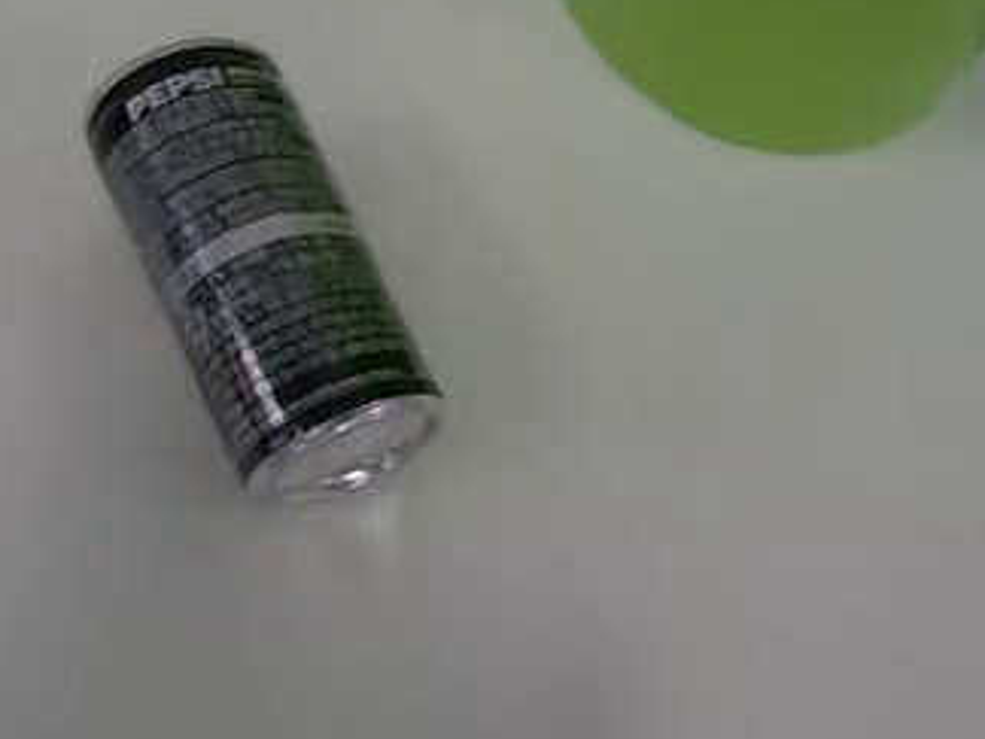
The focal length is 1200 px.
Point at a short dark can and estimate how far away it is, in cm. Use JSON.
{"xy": [272, 290], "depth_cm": 26.8}
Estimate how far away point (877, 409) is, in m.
0.361
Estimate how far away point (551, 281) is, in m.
0.347
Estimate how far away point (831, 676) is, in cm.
32.2
